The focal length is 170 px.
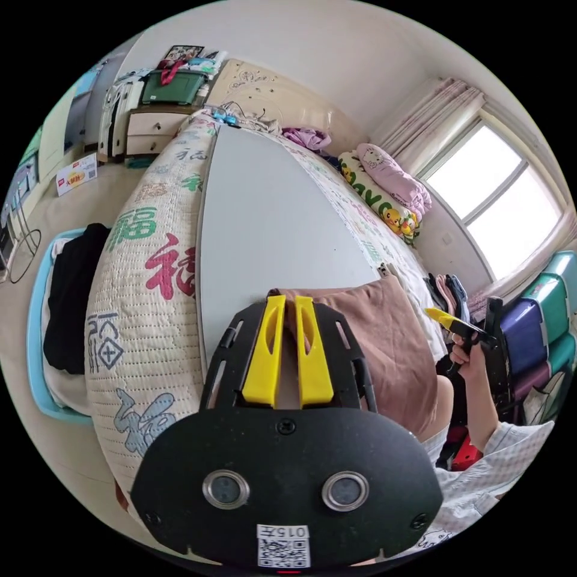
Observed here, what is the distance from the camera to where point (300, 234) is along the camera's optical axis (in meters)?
0.374

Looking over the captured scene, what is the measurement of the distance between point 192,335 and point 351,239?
20.88 inches

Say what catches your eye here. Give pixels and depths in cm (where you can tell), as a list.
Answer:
- grey board (264, 228): 32.3 cm
- soft brown cloth long sleeve (384, 342)

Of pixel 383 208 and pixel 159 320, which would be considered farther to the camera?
pixel 383 208

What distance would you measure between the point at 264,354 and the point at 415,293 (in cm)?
65.6

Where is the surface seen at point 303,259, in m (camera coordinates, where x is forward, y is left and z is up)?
(0.329, -0.026, 0.068)

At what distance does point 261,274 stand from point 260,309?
0.159 m

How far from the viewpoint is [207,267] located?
215 millimetres

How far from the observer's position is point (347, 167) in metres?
1.352

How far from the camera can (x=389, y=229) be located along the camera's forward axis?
1.127 meters

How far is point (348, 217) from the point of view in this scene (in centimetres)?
67.7

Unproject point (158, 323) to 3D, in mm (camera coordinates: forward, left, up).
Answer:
(163, 157, -34)

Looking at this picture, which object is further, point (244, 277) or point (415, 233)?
point (415, 233)

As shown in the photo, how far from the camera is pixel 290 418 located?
4.8 cm

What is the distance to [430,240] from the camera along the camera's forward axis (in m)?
1.380

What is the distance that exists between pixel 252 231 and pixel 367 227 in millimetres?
681

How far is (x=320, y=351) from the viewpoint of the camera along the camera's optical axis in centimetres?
7.9

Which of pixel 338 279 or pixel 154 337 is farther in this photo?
pixel 338 279
